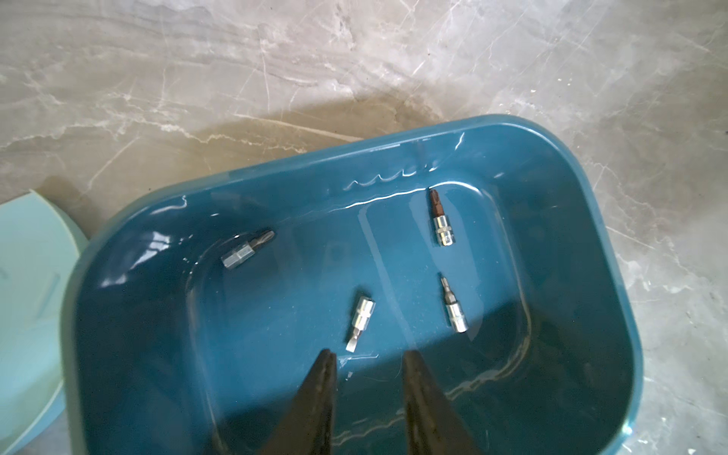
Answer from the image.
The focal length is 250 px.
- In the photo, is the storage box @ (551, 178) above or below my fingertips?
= above
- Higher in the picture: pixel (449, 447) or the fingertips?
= the fingertips
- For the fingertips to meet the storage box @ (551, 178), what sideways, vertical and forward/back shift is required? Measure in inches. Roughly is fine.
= right 4 / up 2 / forward 3
